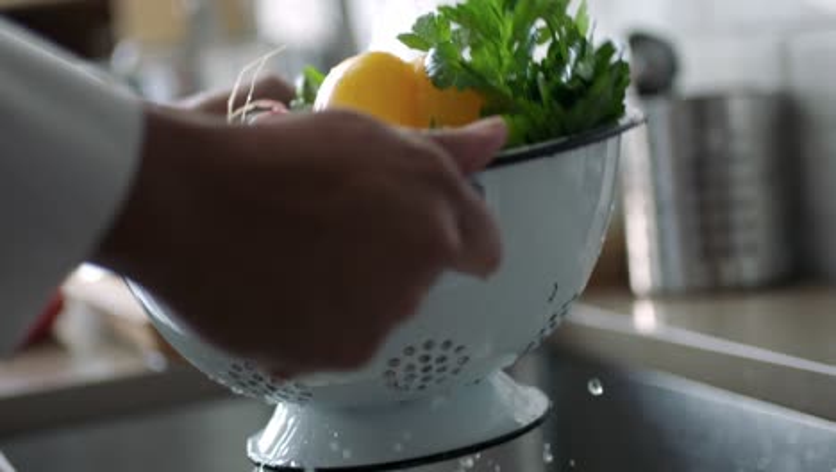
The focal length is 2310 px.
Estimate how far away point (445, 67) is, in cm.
110.0
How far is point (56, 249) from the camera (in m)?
0.89
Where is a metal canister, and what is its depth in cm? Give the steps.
Pixel: (710, 193)
Edges: (685, 292), (736, 92)
Size in pixels = √((736 − 685)² + (292 − 92)²) = 206 px
Physical size ≈ 17.0 cm
Distance = focal length × physical size ÷ size in pixels = 2310 × 17.0 ÷ 206 = 190.6 cm
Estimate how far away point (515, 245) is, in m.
1.10
